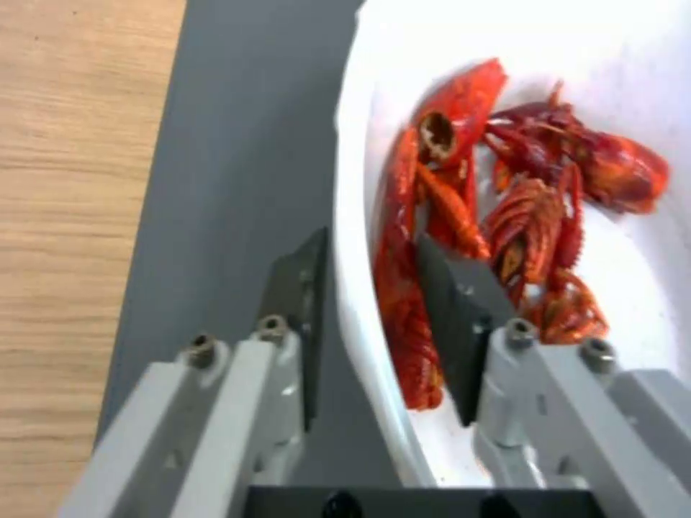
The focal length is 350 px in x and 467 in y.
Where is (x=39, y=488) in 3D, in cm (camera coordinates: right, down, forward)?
(-12.5, 7.0, 14.3)

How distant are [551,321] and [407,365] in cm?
6.3

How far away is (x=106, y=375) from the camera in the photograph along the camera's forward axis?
160 millimetres

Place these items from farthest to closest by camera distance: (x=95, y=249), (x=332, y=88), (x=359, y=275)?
(x=332, y=88)
(x=95, y=249)
(x=359, y=275)

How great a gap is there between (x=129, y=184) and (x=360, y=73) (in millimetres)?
151

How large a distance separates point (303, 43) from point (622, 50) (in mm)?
186

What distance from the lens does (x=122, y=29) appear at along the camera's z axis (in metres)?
0.230

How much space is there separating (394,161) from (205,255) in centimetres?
10.5

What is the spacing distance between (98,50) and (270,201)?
0.458 ft

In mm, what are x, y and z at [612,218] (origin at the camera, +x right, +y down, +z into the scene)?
(152, -19, 197)

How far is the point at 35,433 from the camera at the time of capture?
0.490 feet

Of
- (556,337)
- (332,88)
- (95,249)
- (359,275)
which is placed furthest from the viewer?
(332,88)

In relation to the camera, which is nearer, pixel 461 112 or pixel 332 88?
pixel 461 112

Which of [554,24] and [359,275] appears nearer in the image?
[359,275]

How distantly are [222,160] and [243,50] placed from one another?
0.069m

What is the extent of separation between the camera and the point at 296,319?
95 millimetres

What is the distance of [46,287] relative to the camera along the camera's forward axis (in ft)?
0.557

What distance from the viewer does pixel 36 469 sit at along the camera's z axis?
0.145 metres

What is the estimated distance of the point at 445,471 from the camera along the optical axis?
0.495ft

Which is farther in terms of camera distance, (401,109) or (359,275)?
(401,109)

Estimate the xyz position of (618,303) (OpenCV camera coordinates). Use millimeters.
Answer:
(147, 17, 186)

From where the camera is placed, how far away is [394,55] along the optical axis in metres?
0.136

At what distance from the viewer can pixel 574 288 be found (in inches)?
6.03
